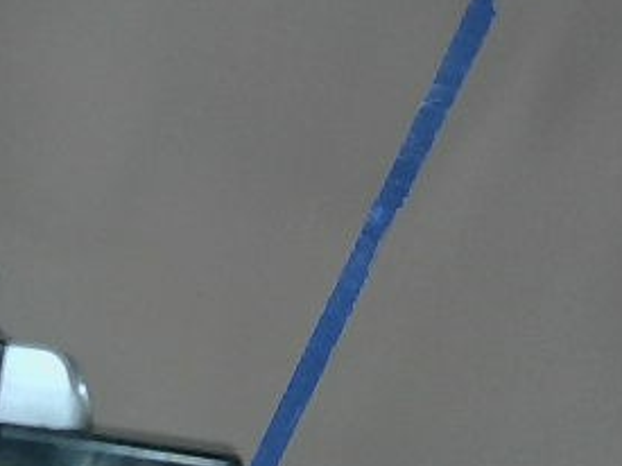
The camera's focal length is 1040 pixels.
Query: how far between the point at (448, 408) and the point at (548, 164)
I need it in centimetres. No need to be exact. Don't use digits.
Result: Nine centimetres
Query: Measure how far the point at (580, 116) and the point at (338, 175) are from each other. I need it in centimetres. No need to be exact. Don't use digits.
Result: Eight centimetres
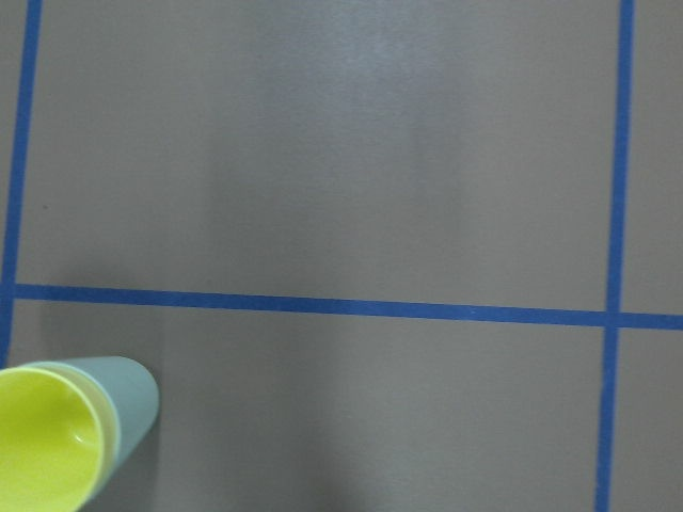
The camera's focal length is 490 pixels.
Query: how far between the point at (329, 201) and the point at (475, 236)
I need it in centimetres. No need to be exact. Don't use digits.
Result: Ten centimetres
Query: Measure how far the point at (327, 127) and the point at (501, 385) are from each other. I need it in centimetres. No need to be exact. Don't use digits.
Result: Twenty-one centimetres
